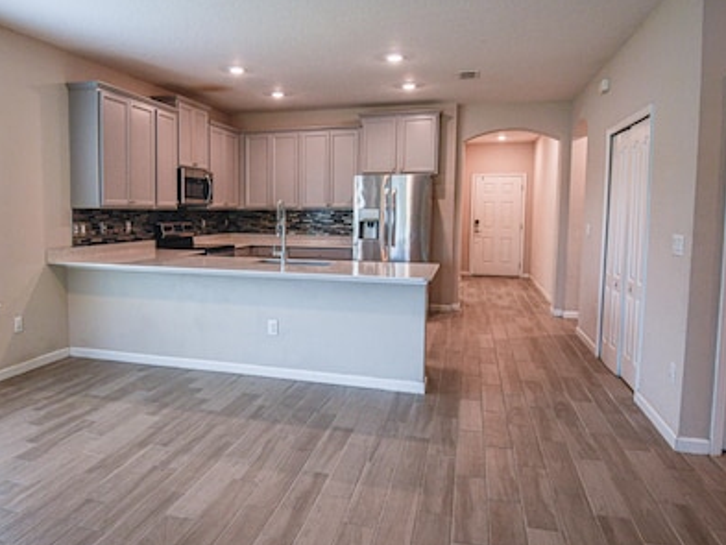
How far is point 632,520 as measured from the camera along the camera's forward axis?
100 inches

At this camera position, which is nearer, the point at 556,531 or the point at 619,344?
the point at 556,531

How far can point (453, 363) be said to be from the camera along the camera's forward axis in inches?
192

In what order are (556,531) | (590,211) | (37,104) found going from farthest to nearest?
(590,211) > (37,104) > (556,531)

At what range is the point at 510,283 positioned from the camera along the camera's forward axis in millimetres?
10110

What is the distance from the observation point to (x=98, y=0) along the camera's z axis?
326 cm

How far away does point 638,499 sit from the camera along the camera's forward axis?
273 cm

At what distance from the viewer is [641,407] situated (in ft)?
12.9

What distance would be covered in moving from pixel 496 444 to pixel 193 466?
68.1 inches

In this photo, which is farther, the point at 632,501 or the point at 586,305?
the point at 586,305

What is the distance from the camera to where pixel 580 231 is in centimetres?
690

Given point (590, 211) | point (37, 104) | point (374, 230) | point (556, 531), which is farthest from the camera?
point (374, 230)

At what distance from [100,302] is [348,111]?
4.24 meters

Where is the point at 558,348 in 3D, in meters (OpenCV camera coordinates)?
(1.88, 0.74, 5.60)

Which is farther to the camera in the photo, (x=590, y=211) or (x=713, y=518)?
(x=590, y=211)

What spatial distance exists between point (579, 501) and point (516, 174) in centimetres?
875

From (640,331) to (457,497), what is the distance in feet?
7.13

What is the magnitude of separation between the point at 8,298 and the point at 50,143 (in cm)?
135

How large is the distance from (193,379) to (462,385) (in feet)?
6.92

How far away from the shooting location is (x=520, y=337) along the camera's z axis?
19.7ft

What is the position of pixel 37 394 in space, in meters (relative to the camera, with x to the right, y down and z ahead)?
(-2.37, 0.89, 3.61)

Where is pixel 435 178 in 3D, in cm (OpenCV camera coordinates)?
(88, -122, 699)

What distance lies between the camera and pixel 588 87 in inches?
237
